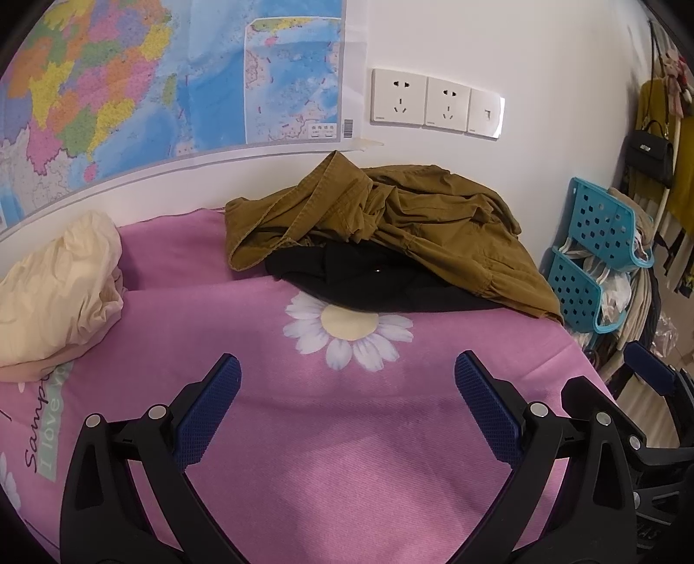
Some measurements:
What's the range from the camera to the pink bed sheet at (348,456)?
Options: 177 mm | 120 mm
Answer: 177 mm
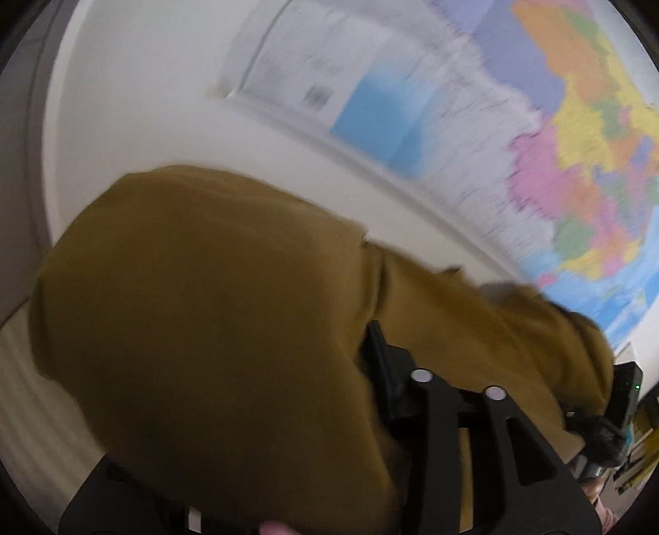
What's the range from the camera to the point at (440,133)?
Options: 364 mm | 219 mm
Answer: 219 mm
